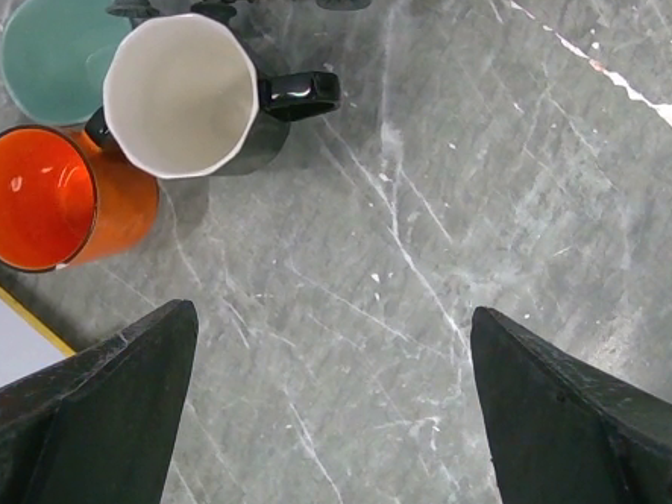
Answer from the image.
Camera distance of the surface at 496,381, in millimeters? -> 131 millimeters
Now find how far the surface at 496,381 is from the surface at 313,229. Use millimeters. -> 287 millimeters
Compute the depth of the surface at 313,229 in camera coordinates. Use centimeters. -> 40.9 centimeters
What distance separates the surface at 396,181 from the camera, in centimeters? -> 39.5 centimeters
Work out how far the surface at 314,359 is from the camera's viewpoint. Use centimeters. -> 42.0 centimeters
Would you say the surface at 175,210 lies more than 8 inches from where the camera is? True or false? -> true
